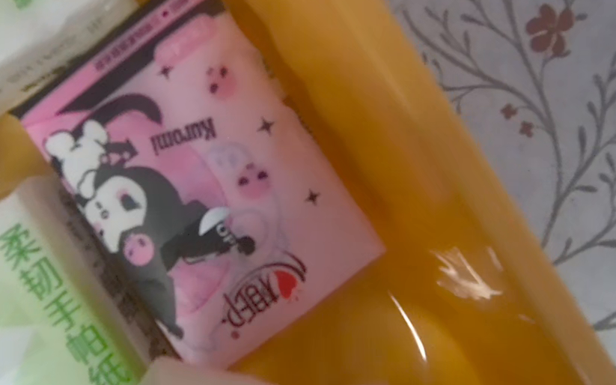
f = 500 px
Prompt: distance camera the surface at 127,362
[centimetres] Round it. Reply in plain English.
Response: The surface at 127,362 appears at a camera distance of 11 cm.

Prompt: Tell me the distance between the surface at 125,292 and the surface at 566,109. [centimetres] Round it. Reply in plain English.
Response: In the real scene, the surface at 125,292 and the surface at 566,109 are separated by 13 cm, point to point.

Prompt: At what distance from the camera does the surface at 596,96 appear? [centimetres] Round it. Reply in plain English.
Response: The surface at 596,96 is at a depth of 15 cm.

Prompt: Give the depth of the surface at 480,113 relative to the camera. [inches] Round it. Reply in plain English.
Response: The surface at 480,113 sits 6 in from the camera.

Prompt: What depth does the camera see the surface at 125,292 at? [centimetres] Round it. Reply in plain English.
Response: The z-distance from the camera to the surface at 125,292 is 12 cm.

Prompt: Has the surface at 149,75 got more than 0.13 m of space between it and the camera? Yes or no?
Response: no

